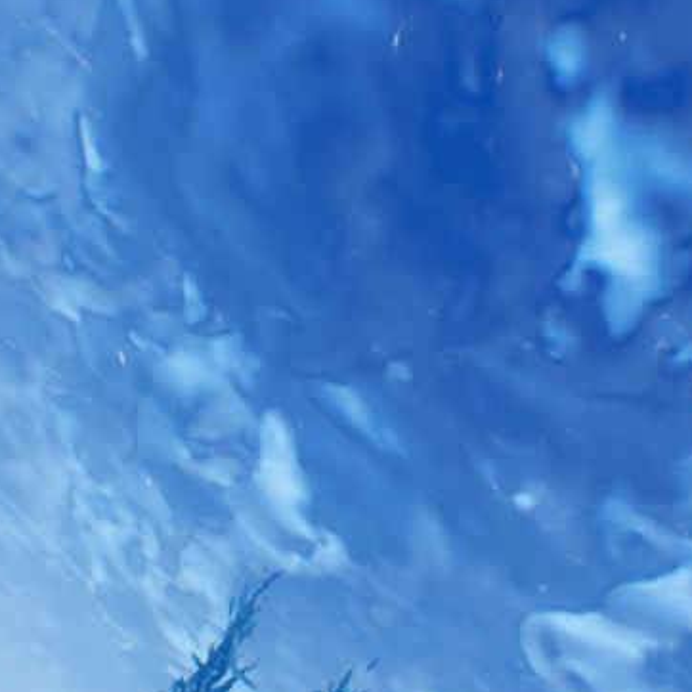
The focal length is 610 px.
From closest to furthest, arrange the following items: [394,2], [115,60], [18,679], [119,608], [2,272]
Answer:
[394,2] → [115,60] → [2,272] → [119,608] → [18,679]

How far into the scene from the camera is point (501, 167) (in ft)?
28.6

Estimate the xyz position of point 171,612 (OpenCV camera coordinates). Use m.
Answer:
(-5.71, 8.70, 18.53)

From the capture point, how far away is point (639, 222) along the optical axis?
827 cm

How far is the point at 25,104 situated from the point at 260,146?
509 centimetres

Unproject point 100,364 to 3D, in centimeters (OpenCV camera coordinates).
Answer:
(-586, 51, 1439)

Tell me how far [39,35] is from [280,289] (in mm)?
5837

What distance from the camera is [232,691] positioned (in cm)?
1918

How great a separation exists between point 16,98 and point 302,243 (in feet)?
20.6

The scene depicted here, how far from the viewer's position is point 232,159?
10.5 meters

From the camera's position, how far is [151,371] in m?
13.7

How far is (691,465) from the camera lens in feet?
30.2

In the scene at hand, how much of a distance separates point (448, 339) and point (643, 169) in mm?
3496

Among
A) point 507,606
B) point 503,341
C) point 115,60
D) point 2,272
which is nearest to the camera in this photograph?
point 503,341

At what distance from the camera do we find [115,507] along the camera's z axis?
17.1m

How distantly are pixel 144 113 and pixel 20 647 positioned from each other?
27250 mm

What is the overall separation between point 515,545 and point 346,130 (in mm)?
7761

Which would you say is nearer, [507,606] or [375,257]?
[375,257]

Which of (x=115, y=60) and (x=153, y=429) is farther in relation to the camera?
(x=153, y=429)

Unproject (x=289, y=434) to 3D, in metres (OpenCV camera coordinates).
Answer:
(-1.21, 1.93, 12.64)

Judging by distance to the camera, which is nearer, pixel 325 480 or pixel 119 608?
pixel 325 480

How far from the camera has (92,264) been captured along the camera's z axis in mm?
13015

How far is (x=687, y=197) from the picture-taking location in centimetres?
794
